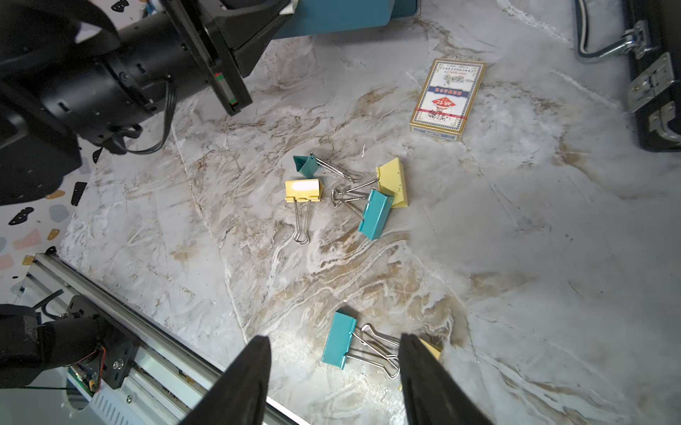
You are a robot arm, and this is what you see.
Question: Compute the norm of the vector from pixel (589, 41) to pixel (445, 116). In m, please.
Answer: 0.164 metres

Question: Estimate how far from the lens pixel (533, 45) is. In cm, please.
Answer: 27.6 centimetres

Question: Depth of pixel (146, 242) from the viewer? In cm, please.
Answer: 42.1 centimetres

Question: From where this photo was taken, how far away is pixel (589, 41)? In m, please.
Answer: 0.256 metres

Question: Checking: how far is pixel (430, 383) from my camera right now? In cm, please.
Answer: 6.8 centimetres

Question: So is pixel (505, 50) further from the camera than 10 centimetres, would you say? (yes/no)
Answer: yes

